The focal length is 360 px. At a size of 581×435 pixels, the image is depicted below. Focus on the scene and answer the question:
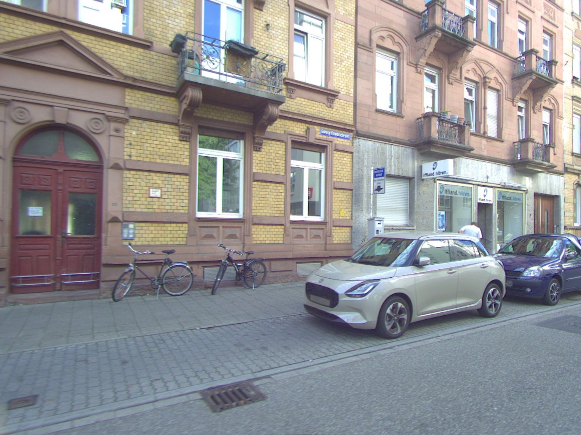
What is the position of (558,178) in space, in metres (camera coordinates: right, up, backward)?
(13.24, 1.86, -17.08)

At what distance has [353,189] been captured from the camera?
35.1ft

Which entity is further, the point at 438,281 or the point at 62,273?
the point at 62,273

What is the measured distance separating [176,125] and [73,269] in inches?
142

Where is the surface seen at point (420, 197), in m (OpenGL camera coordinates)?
(4.49, 0.66, -12.16)

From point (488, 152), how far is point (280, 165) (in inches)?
378

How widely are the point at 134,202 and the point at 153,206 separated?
398 mm

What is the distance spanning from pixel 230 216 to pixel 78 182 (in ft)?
10.6

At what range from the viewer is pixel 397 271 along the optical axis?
5246 millimetres

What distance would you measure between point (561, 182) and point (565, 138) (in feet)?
7.63

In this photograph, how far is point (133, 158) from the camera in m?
7.78

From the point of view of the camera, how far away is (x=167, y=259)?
7689 mm

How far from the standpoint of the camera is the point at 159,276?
7.40 metres

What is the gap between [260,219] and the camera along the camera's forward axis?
9220 millimetres

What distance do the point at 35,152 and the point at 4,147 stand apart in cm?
48

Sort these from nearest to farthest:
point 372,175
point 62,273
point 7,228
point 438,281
point 438,281 → point 7,228 → point 62,273 → point 372,175

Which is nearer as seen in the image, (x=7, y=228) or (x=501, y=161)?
(x=7, y=228)

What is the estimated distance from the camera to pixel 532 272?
7206mm

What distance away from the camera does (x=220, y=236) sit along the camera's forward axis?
8810 millimetres

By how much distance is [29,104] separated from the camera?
702cm

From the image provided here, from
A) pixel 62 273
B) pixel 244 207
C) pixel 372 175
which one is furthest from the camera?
pixel 372 175

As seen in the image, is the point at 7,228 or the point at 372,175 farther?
the point at 372,175

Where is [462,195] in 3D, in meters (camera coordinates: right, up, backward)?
(6.82, 0.82, -13.85)
